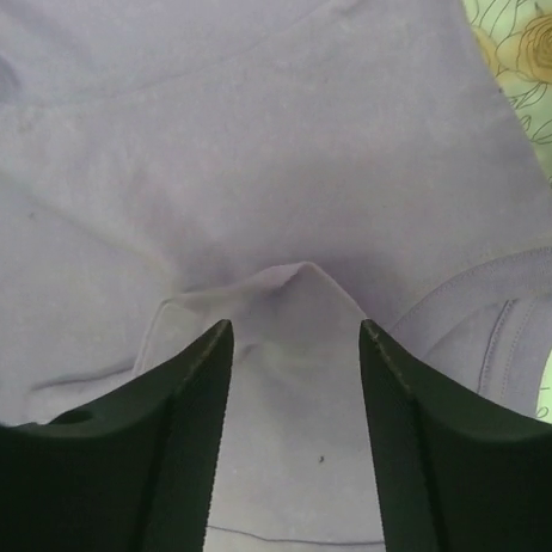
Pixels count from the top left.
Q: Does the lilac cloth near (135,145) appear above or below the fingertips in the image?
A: above
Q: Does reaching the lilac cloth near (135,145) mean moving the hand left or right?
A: left
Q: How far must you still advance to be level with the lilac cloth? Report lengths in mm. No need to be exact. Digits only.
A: 104
